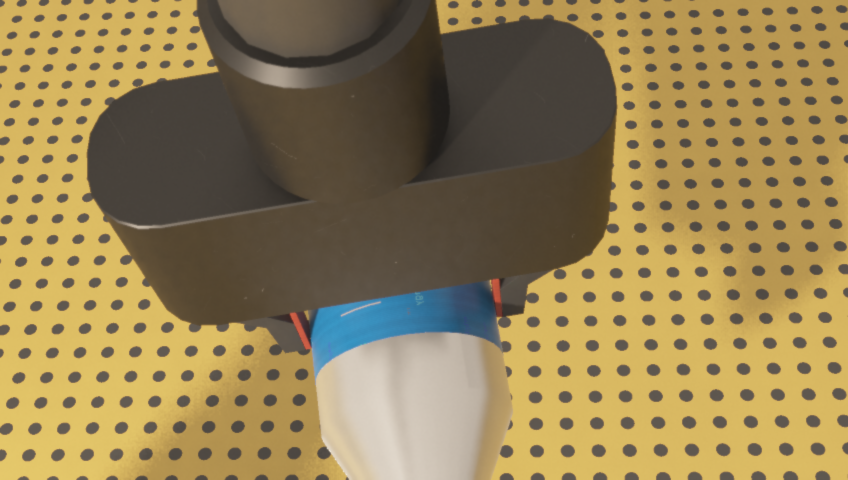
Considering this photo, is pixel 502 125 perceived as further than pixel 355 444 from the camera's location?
No

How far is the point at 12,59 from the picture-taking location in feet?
2.375

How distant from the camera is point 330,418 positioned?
1.365ft

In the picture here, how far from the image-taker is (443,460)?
0.403 m

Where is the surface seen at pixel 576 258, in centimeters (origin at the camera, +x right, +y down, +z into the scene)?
(4.4, 0.5, 37.4)

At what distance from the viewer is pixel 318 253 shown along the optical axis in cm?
34.7

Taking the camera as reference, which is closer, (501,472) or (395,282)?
(395,282)

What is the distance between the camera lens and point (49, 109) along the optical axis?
69.9 cm

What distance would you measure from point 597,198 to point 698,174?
1.002 feet

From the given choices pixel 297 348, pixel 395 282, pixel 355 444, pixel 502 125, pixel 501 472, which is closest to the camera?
pixel 502 125

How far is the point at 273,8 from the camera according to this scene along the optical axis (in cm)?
25.8

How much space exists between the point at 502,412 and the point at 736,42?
1.144 feet

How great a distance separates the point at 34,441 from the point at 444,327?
0.826 feet

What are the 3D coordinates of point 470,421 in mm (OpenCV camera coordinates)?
(15, 58, 408)

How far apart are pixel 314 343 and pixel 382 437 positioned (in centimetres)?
4.8

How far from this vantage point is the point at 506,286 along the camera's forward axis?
0.422 meters

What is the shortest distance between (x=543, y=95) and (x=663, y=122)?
0.347 meters

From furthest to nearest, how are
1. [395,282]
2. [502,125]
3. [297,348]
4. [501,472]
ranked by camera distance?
1. [501,472]
2. [297,348]
3. [395,282]
4. [502,125]

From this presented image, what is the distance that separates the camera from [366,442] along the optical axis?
0.407m

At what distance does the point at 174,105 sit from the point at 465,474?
5.94 inches

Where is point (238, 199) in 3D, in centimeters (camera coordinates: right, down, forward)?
(-4.7, -1.0, 32.4)

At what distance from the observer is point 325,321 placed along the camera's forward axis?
429 millimetres

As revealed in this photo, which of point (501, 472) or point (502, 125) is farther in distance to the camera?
point (501, 472)
